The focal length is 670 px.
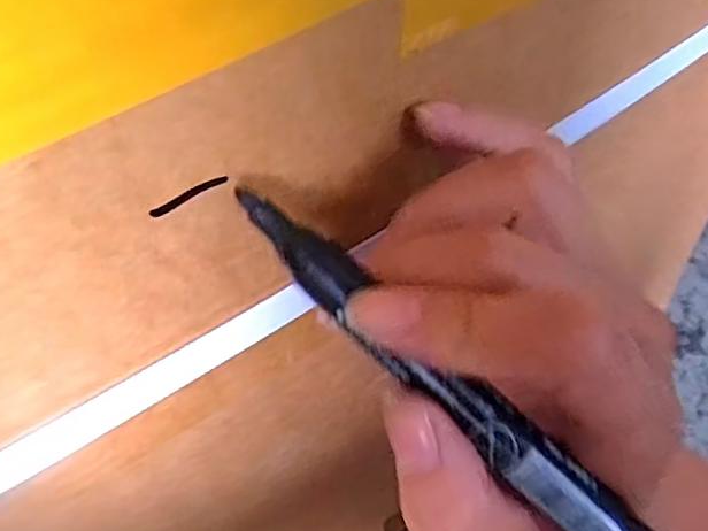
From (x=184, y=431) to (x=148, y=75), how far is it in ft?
0.413

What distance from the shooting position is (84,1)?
0.108 meters

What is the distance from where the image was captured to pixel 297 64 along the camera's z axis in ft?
0.475

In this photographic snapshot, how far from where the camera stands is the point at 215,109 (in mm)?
140

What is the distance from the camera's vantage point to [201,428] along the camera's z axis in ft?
0.721

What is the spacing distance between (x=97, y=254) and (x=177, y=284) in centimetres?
2.6

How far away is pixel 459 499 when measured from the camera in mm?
147

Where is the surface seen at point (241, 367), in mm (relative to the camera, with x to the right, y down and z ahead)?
(-35, 31, 209)

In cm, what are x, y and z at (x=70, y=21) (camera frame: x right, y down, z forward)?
(-4.8, -4.1, 10.9)

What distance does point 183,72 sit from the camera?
130 millimetres

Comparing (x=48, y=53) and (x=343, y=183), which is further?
(x=343, y=183)

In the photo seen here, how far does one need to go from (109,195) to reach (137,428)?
0.088 metres

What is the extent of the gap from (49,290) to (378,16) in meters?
0.096

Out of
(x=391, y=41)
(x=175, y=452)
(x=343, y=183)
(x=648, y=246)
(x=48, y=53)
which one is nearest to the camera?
(x=48, y=53)

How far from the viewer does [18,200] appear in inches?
5.00

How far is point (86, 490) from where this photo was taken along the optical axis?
8.09 inches

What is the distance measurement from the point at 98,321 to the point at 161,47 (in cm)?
7.1

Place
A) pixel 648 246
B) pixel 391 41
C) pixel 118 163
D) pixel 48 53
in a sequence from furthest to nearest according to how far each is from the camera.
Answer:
pixel 648 246, pixel 391 41, pixel 118 163, pixel 48 53

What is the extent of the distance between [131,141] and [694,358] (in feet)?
3.466

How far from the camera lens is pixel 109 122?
128mm

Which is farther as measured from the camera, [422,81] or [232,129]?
[422,81]

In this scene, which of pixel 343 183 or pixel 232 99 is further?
pixel 343 183

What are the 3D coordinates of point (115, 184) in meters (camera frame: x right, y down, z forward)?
(-0.050, -0.017, 0.137)
